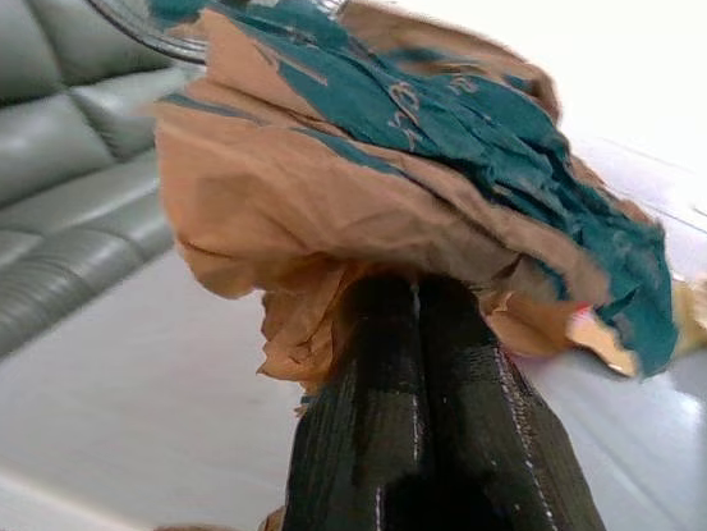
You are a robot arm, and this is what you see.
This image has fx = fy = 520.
Give me the range from the camera to the point at x=621, y=146.

approximately 57.9 cm

Would the point at x=299, y=213 be more than 5.4 cm from the camera in this shot?

yes

Need the closer of the wad seen at x=381, y=159 and the point at x=536, y=362 to the camera.

the wad seen at x=381, y=159

how far away is the point at x=270, y=343 from the camera in this shot

approximately 12.0 cm

Tell me whether the point at x=366, y=68 is closer to the camera than the point at x=570, y=356.

yes

camera to the point at x=97, y=257 distance pls

approximately 98.1 cm

how far between the wad seen at x=381, y=159 and the point at x=97, y=257

approximately 101.9 cm

